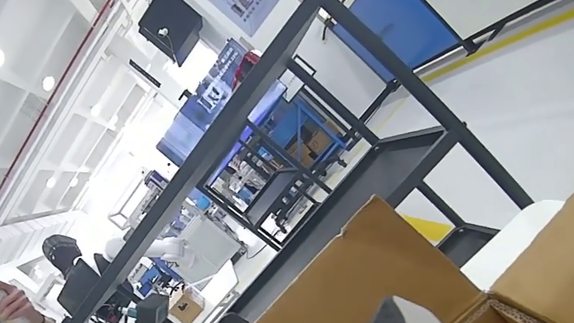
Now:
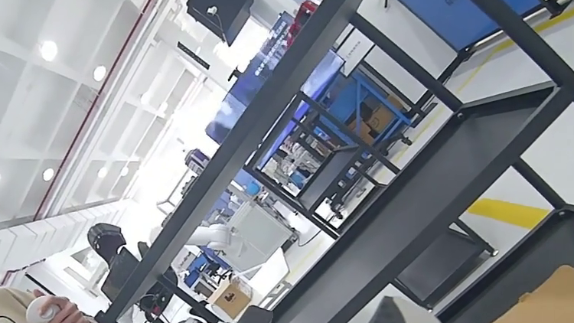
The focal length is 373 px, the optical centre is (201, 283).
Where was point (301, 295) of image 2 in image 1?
[247, 303]
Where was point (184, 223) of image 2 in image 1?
[144, 239]
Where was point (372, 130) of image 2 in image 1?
[312, 152]
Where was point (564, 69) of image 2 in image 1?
[450, 116]
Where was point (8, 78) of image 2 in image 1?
out of view
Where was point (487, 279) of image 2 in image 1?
hidden
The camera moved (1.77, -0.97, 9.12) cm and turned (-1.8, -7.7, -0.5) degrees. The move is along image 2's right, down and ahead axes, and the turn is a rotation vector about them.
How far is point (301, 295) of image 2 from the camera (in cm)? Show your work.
In image 1: (247, 303)
Lens distortion: small
Without the rotation = (247, 303) rotated by (1.8, 7.7, 0.5) degrees = (299, 292)
Shift in y = 292 − 295 = -3 px, too small to triangulate
Depth by eye ≈ 90.5 cm
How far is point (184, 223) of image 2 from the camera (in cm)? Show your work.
In image 1: (144, 239)
Lens distortion: small
Without the rotation = (144, 239) rotated by (1.8, 7.7, 0.5) degrees = (195, 227)
Shift in x = 195 − 184 = 11 px
Pixels from centre = 195 − 201 = -6 px
Depth = (focal length × move right − pixels from centre × move ahead) / shift = (373 × 1.77 − (-6) × 9.12) / 11 = (660.21 − (-54.72)) / 11 = 714.93 / 11 = 65.0 cm
